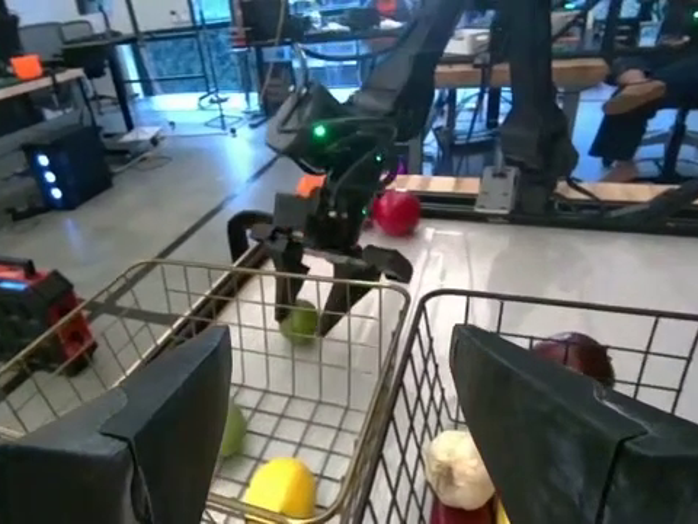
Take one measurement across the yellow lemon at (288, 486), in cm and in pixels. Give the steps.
Real span ~ 4.7 cm
Edge pixels: (254, 475), (315, 495)
Span in the image = sqrt((315 - 254)**2 + (495 - 475)**2) = 64 px
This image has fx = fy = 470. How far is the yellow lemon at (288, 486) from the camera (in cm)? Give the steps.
Depth = focal length * real span / span in the image = 470 * 4.7 / 64 = 34.5 cm
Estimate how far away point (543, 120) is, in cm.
61.4
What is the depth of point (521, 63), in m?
0.590
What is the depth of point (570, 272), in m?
0.601
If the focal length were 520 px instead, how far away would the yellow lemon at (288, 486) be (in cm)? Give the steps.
Depth = focal length * real span / span in the image = 520 * 4.7 / 64 = 38.2 cm
